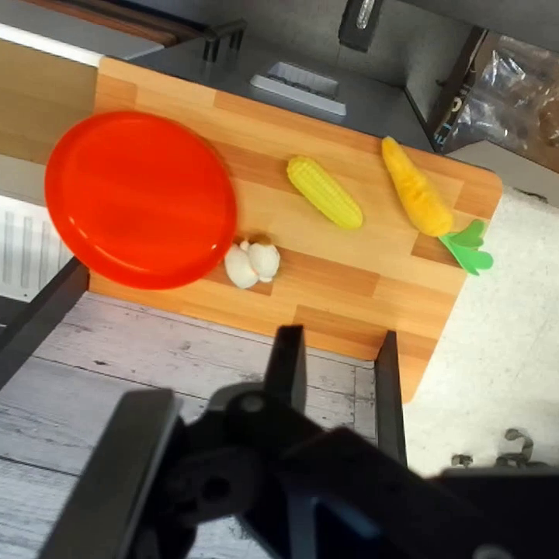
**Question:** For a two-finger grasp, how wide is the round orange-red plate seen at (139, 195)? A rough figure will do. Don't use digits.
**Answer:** one hundred seventy-eight millimetres

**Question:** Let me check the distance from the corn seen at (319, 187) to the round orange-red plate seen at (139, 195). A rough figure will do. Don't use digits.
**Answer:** one hundred eighty-three millimetres

